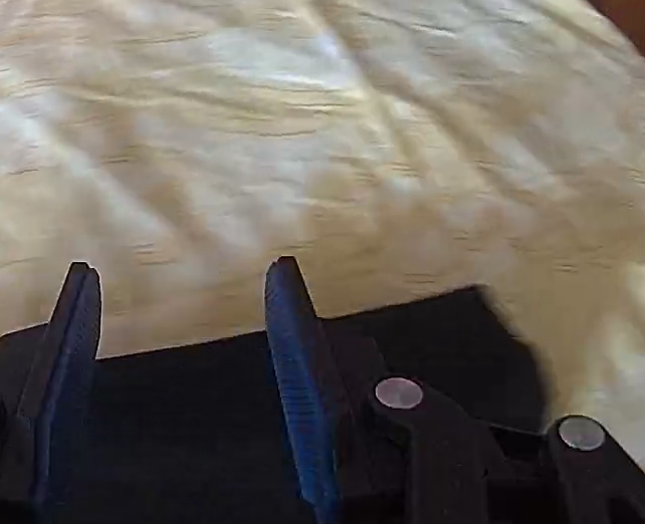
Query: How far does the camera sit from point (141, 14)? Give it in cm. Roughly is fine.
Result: Close to 25 cm.
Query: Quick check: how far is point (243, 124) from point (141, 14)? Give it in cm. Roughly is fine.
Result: I get 8 cm.
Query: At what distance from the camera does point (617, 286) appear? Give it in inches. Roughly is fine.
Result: 8 in from the camera.
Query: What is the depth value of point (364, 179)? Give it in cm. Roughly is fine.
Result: Around 22 cm.
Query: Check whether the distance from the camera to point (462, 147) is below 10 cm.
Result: No
